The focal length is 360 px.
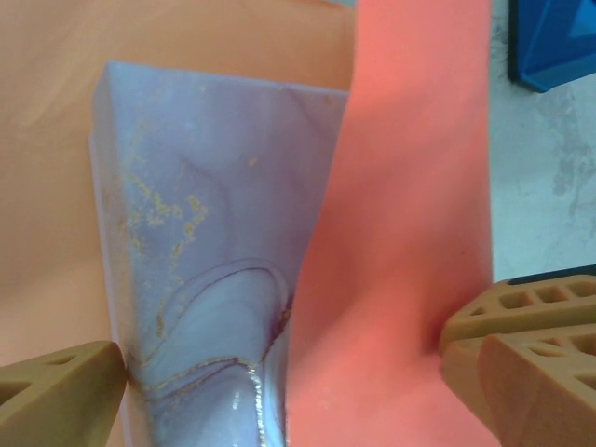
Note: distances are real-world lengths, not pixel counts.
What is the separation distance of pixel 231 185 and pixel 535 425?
82 mm

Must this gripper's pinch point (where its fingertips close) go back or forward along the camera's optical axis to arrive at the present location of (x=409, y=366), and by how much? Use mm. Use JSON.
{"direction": "forward", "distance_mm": 32}

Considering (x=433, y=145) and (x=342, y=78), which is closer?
(x=433, y=145)

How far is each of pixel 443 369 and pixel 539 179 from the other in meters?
0.307

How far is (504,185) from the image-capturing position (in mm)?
310

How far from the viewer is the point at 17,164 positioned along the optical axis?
118 millimetres

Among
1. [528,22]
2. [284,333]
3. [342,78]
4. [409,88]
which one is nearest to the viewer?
[284,333]

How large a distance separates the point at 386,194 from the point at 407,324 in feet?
0.152

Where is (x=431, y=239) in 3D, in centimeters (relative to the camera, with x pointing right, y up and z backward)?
(5.0, -0.7, -13.2)

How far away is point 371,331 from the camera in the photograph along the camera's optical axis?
11.6 centimetres

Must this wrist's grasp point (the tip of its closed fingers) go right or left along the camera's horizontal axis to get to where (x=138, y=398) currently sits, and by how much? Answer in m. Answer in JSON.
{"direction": "left", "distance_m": 0.037}

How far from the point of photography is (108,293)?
133 millimetres

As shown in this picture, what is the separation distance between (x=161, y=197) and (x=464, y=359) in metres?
0.105

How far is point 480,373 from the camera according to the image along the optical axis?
0.093m

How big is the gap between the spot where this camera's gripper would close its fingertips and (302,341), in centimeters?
0.9

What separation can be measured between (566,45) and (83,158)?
0.344 meters

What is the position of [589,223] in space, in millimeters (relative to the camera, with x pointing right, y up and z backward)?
(354, -2, -432)

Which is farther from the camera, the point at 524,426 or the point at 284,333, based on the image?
the point at 284,333

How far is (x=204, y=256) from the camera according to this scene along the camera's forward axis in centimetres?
8.5

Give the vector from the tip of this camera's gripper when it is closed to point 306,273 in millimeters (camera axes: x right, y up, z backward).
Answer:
(3, 20, -9)

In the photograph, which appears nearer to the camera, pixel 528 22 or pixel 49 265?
pixel 49 265

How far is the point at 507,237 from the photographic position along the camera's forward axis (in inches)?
12.37

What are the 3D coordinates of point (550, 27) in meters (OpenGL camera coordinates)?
(0.204, 0.154, -0.286)

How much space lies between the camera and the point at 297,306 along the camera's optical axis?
0.331 ft

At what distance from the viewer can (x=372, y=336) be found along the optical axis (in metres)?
0.116

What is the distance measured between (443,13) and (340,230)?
0.288 ft

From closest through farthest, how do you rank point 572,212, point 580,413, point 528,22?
1. point 580,413
2. point 528,22
3. point 572,212
